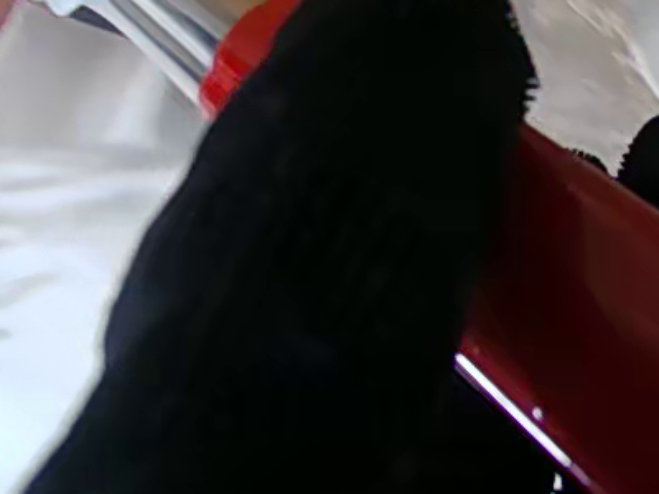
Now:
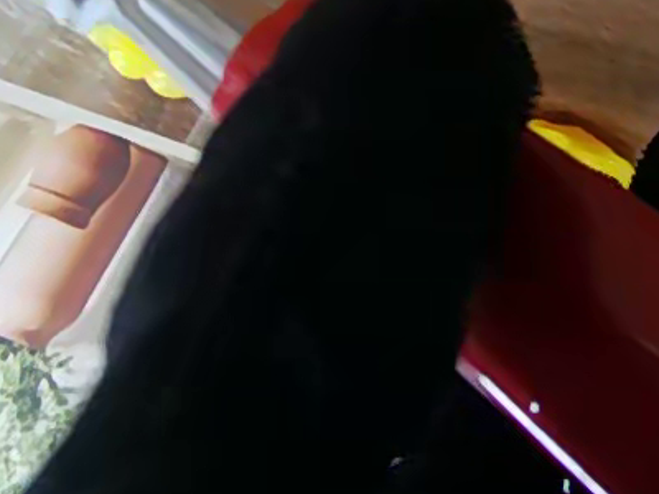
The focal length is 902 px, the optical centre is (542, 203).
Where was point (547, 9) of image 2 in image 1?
out of view
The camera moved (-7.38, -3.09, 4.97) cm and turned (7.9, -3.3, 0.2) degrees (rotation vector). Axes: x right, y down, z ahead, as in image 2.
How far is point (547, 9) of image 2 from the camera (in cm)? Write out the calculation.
Match in image 1: out of view, so can't triangulate
Estimated depth ≈ 20.0 cm
